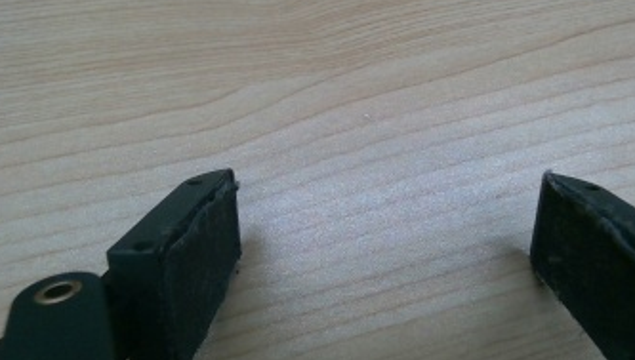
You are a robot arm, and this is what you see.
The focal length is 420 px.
What's the distance from my viewpoint to the spot at pixel (6, 269)?
A. 229 mm
B. 114 mm
C. 460 mm
-> B. 114 mm
What's the depth to the spot at pixel (399, 50)?
A. 141 mm
B. 38 mm
C. 73 mm
D. 270 mm
-> A. 141 mm
Quick sanity check: the spot at pixel (69, 107) more than 260 mm out from the camera?
A. Yes
B. No
-> B. No
Is the spot at pixel (296, 180) set back farther from the camera than the spot at pixel (525, 12)?
A. No
B. Yes
-> A. No
So is the spot at pixel (374, 140) further from the camera than 200 mm, would you say?
A. No
B. Yes
-> A. No
